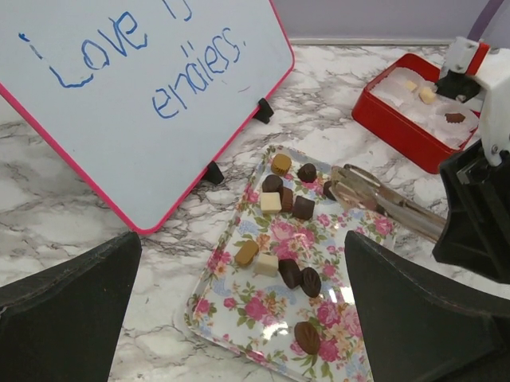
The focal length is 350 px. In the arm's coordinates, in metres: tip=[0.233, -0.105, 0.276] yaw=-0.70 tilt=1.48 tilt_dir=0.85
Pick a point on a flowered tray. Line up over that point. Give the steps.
Flowered tray: at (244, 313)
Going straight down, the gripper lands at: (209, 354)
Offset right in the image ~ 0.036 m
Offset up in the image ~ 0.042 m
Image right, in the arm's axes = (cos(yaw), sin(yaw)) = (cos(-0.70), sin(-0.70)) = (0.765, -0.644)
Image up, in the arm's axes = (-sin(yaw), cos(yaw)) = (0.644, 0.765)
Move = offset right * image right + offset up * image up = 0.036 * (0.765, -0.644) + 0.042 * (0.644, 0.765) = (0.055, 0.009) m
New position = tip + move = (0.233, -0.105) + (0.055, 0.009) = (0.288, -0.096) m
Length of the move = sqrt(0.055**2 + 0.009**2) = 0.056 m
Already lined up (within 0.02 m)? 0.056 >= 0.02, so no
